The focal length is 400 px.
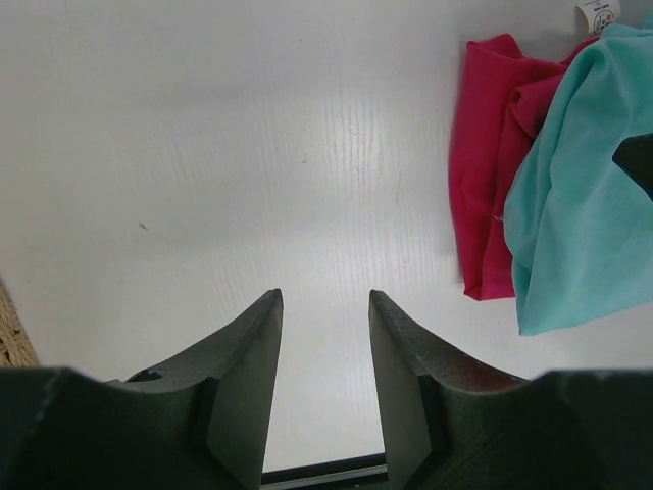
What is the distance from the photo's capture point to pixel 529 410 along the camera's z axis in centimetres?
3.7

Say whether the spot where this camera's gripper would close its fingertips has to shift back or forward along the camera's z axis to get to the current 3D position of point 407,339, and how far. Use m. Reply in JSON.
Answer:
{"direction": "back", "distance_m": 0.054}

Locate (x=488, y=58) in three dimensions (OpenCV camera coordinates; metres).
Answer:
(0.106, -0.128, 0.264)

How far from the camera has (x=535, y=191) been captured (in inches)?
10.22

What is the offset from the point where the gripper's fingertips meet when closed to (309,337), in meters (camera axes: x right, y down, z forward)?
(-0.016, 0.059, 0.206)

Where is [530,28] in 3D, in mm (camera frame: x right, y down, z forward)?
(145, -161, 285)

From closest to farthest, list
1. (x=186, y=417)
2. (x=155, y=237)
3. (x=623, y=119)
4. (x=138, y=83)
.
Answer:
(x=186, y=417) → (x=623, y=119) → (x=138, y=83) → (x=155, y=237)

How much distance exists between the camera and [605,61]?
21.5 centimetres

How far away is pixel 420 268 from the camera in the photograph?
0.342 meters

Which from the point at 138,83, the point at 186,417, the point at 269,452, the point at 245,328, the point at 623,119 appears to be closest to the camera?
the point at 186,417

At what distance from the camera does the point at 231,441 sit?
0.239 feet

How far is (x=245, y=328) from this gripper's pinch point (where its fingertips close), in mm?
50

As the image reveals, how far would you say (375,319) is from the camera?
0.413ft

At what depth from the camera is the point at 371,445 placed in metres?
0.406

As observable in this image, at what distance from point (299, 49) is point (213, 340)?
0.796 ft

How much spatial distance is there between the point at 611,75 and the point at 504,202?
10.3cm

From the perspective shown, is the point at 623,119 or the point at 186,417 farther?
the point at 623,119

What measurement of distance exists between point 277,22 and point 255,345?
9.79 inches

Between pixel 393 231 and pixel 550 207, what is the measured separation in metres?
0.120

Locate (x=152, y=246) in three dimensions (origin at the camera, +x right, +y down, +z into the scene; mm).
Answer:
(-139, -4, 314)

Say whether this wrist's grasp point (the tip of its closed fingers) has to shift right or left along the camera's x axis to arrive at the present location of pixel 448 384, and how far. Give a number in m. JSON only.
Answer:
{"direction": "right", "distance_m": 0.021}

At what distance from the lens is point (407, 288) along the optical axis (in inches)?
13.69

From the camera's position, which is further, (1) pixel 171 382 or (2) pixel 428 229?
(2) pixel 428 229

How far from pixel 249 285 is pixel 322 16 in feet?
0.680

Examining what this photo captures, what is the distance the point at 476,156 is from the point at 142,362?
0.325 m

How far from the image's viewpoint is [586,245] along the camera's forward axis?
24.5cm

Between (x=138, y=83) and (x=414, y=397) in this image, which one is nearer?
(x=414, y=397)
